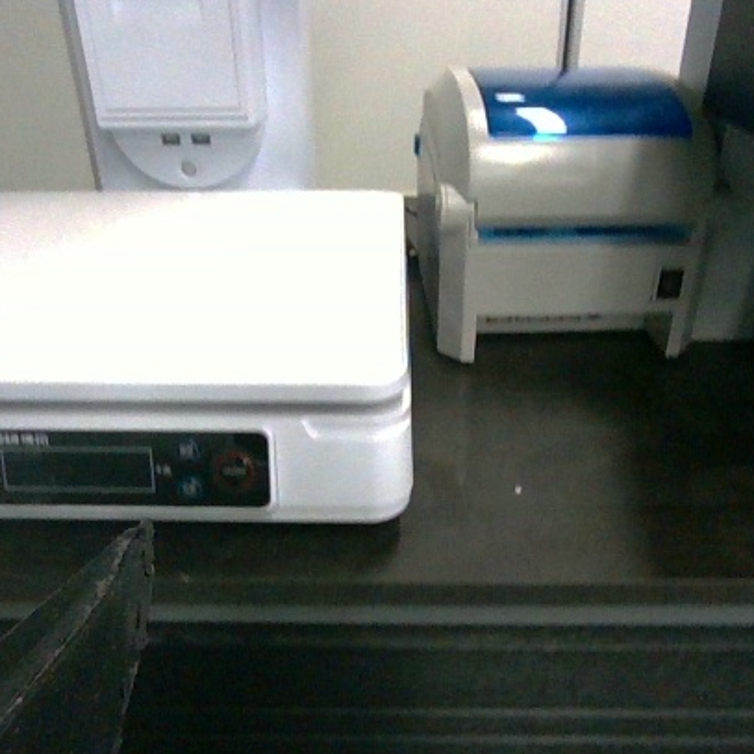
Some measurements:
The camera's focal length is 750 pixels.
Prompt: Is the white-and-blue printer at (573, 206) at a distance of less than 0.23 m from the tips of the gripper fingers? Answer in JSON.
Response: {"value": false}

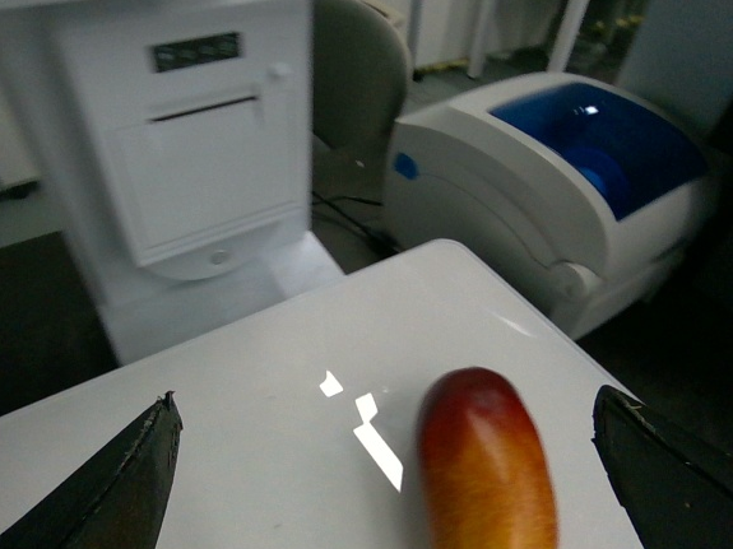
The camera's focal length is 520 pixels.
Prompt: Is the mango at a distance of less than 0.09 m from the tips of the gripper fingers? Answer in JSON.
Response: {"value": false}

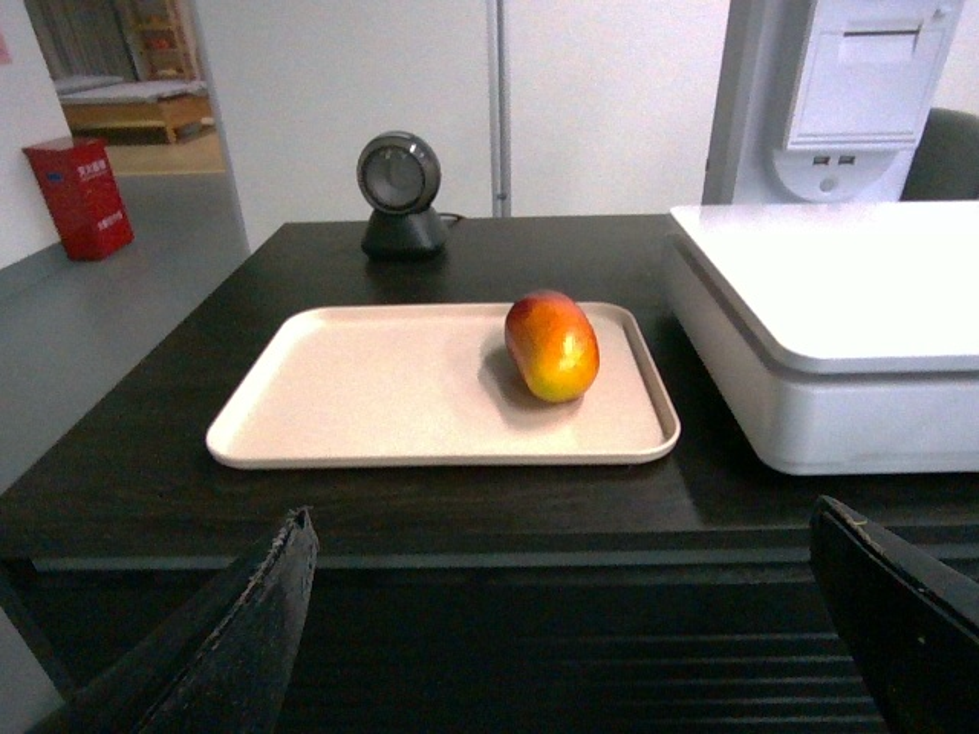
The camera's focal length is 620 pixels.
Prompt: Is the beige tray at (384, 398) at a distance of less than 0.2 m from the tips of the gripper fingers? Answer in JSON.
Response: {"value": false}

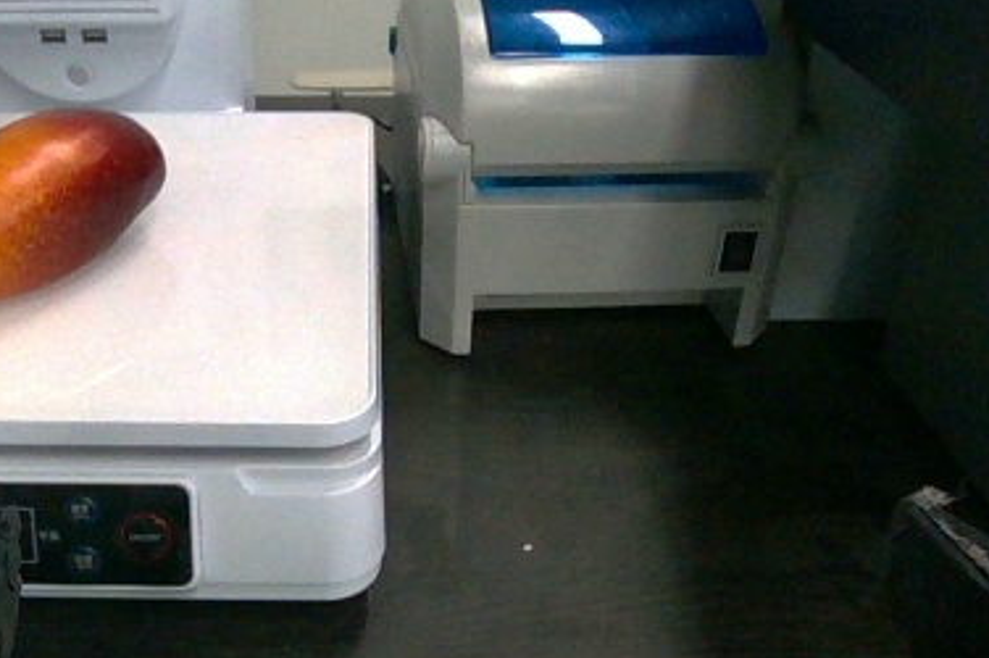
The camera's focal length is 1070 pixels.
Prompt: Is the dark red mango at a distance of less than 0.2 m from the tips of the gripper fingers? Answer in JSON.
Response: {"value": false}

